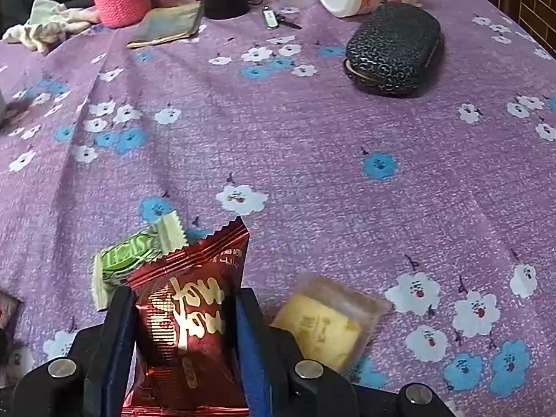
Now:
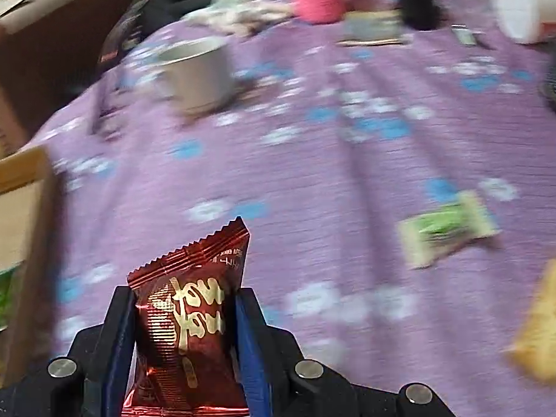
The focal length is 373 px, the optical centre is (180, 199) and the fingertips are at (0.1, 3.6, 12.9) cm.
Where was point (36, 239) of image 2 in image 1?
out of view
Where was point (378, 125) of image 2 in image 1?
[115, 137]
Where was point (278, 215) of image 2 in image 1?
out of view
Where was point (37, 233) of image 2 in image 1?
out of view
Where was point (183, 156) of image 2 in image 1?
out of view
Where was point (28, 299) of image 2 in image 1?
out of view
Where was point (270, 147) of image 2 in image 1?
[9, 177]
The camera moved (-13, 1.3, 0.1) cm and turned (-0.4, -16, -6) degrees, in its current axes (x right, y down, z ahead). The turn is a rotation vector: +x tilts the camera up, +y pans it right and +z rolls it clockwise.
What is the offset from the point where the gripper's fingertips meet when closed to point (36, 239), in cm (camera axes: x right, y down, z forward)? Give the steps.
In image 1: out of view, so can't triangulate
Estimated depth ≈ 28.8 cm
Right of the camera ≈ -11.8 cm
Down from the camera ≈ 3.3 cm
From the fingertips = (right, down, depth) − fingertips = (-11.8, 3.3, 28.8) − (0.1, 3.6, 12.9) = (-11.9, -0.3, 15.9) cm
Between the fingers? no
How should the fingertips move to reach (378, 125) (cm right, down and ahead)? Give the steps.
In image 1: (115, 137)
Lens distortion: too large to triangulate
Estimated depth ≈ 27.2 cm
Right of the camera ≈ 16.3 cm
Down from the camera ≈ -6.1 cm
From the fingertips = (right, down, depth) − fingertips = (16.3, -6.1, 27.2) − (0.1, 3.6, 12.9) = (16.2, -9.7, 14.3) cm
Between the fingers? no
